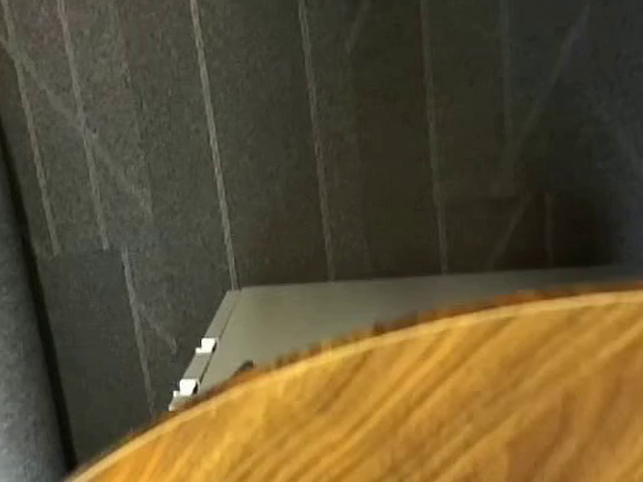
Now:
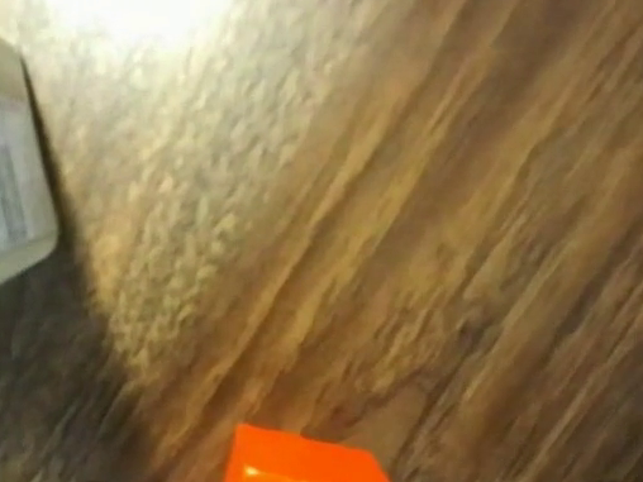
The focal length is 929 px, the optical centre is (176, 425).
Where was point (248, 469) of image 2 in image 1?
out of view
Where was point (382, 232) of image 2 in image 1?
out of view
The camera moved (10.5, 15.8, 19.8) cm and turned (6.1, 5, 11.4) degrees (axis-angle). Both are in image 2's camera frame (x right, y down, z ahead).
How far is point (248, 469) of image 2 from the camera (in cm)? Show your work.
Same point in image 1: out of view, so can't triangulate
Depth ≈ 16.2 cm
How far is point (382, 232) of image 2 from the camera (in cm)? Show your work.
Same point in image 1: out of view, so can't triangulate
Depth ≈ 18.1 cm
